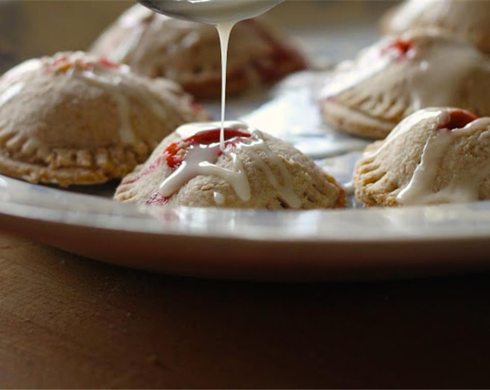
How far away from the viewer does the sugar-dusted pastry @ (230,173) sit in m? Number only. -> 0.411
